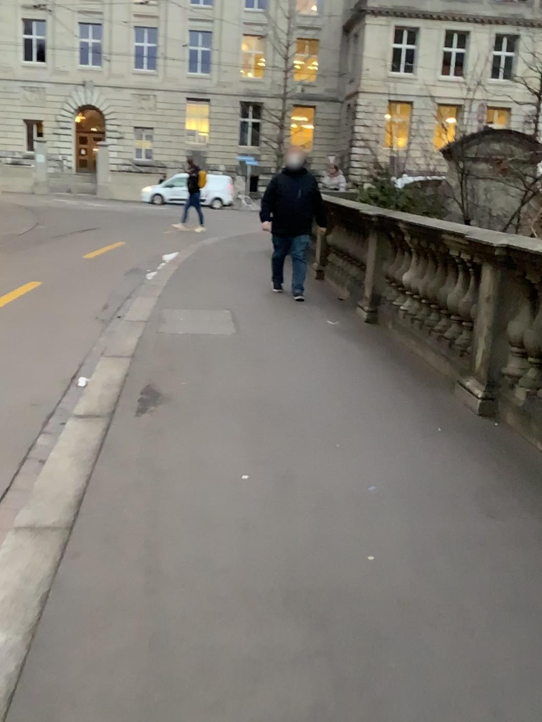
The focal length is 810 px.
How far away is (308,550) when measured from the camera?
3124 millimetres

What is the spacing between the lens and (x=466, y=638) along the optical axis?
101 inches

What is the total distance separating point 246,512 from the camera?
3.46 m

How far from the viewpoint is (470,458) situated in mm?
4200

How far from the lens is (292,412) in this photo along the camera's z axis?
4.89 metres

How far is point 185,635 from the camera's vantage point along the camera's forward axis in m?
2.54

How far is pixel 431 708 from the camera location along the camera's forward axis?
222cm

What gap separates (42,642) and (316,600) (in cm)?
92

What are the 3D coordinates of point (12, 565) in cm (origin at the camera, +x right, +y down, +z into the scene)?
(-95, 75, 293)

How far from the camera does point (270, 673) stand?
7.72 feet

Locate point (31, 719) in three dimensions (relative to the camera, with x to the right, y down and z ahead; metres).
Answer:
(-0.64, 0.96, 2.12)

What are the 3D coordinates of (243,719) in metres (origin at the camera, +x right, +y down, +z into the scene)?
(-0.08, 0.97, 2.15)

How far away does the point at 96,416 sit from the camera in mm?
4761
